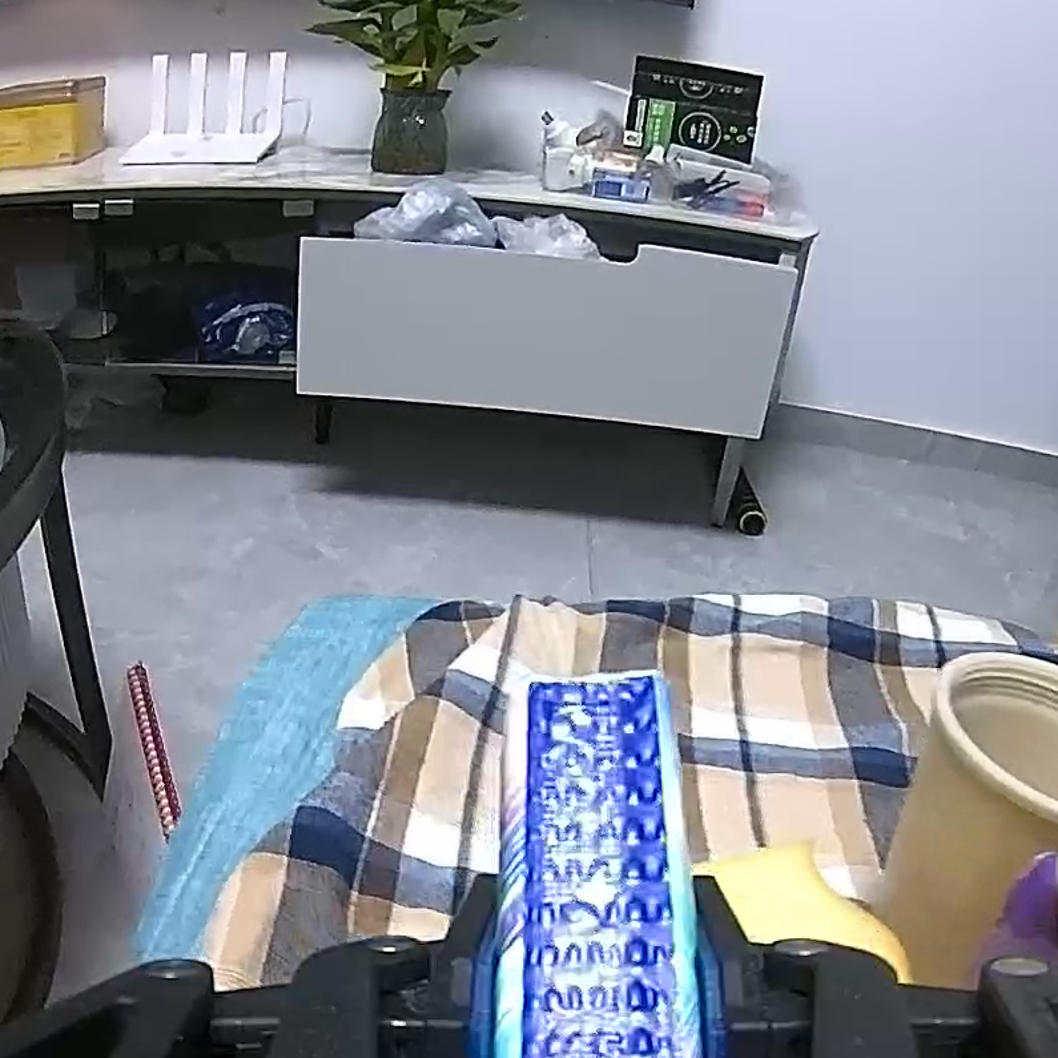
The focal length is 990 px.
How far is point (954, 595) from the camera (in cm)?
140.6
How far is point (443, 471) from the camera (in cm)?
148.0
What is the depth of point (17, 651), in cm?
59.0
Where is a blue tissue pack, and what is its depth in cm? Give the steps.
Location: (600, 908)
Edges: (501, 929), (696, 921)
Span in the image = √((696 - 501)² + (929 - 921)²) = 195 px
Real span ≈ 2.4 cm
Depth = focal length · real span / span in the image = 990 · 2.4 / 195 = 12.2 cm
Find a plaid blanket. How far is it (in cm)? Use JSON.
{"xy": [784, 682], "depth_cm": 48.5}
